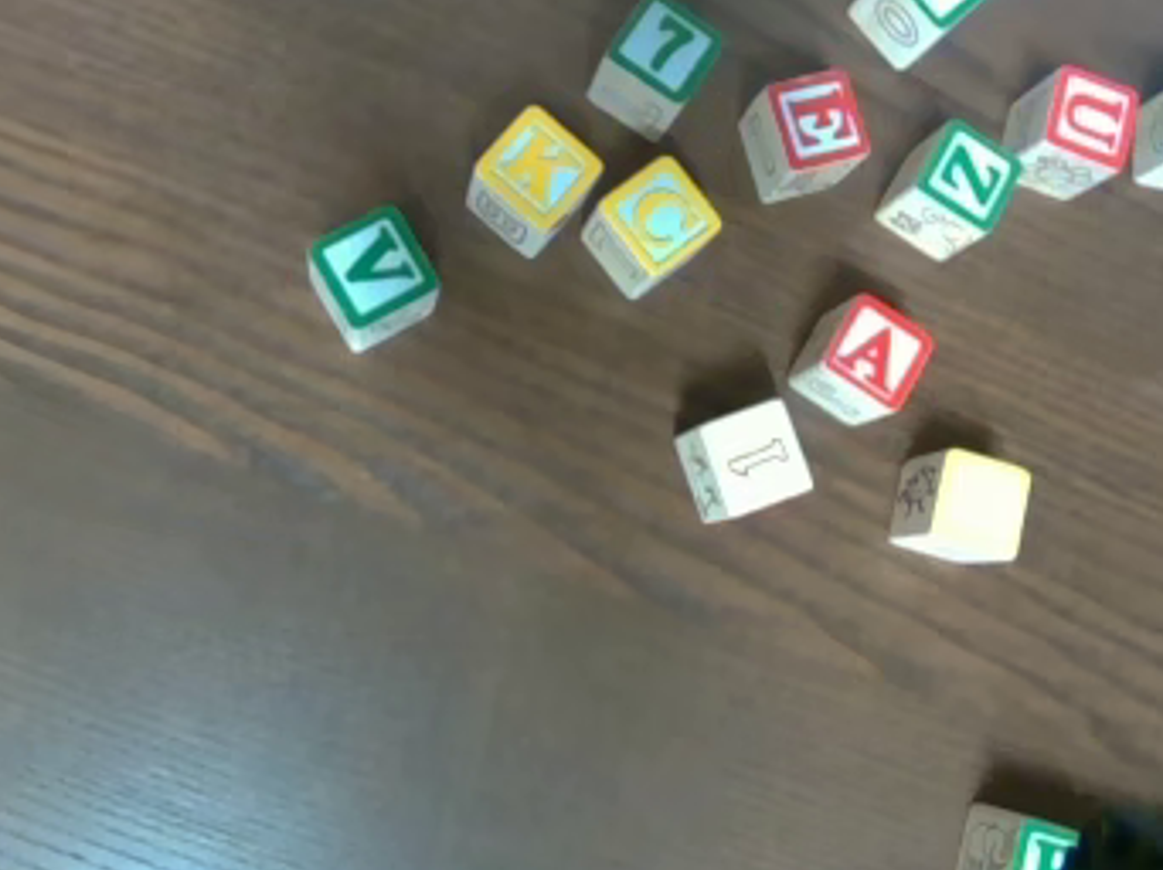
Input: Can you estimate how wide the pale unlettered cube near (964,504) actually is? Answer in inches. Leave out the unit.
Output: 1.6
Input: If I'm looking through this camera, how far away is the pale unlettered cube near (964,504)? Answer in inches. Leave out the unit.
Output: 13.7
